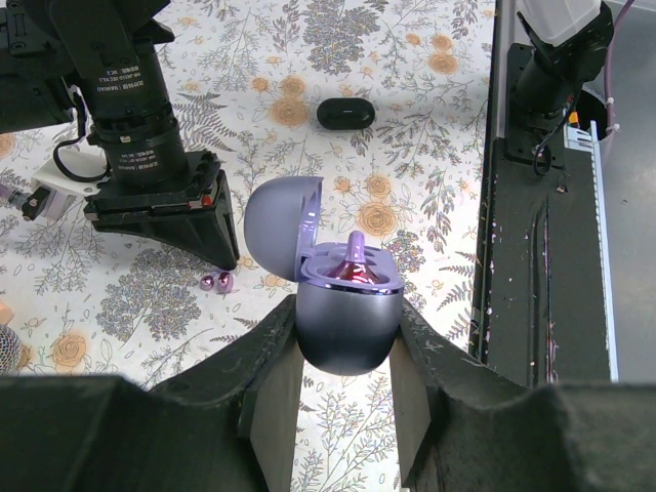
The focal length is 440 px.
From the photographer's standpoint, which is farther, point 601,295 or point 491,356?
point 601,295

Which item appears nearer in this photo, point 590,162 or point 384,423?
point 384,423

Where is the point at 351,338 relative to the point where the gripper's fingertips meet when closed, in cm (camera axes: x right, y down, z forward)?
(-0.1, 0.2, -4.4)

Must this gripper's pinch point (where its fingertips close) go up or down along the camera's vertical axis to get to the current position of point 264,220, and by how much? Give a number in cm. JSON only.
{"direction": "up", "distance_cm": 2.6}

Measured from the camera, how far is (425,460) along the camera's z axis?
72 mm

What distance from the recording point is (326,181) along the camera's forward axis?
0.482 meters

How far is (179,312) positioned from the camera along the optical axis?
410 mm

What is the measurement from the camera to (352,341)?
0.105 meters

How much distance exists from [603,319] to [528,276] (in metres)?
0.083

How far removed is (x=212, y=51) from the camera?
0.561 meters

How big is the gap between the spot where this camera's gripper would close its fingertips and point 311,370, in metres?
0.260

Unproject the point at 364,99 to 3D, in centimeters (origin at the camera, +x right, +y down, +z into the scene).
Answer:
(4.3, -17.0, 51.2)

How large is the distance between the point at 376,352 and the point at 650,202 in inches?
20.93

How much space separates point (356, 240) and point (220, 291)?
0.331m

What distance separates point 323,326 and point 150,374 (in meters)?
0.331

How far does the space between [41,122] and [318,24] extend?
404mm

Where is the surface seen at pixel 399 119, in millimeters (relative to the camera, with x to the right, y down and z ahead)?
(86, -152, 528)

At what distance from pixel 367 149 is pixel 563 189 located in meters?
0.229

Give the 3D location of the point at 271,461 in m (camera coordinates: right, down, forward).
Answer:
(-0.011, 0.040, 0.082)

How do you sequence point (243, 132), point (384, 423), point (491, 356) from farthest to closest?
point (243, 132)
point (491, 356)
point (384, 423)

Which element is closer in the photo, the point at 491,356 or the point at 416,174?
the point at 491,356

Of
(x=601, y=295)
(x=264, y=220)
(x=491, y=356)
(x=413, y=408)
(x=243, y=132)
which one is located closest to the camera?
(x=413, y=408)

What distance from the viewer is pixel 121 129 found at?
0.318 metres

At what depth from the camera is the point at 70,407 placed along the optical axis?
34mm

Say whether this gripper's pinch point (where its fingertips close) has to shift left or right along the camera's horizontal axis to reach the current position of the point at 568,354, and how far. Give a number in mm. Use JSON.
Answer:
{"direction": "right", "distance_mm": 223}

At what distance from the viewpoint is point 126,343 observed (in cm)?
39.6

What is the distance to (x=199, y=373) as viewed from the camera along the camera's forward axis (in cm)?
8.1
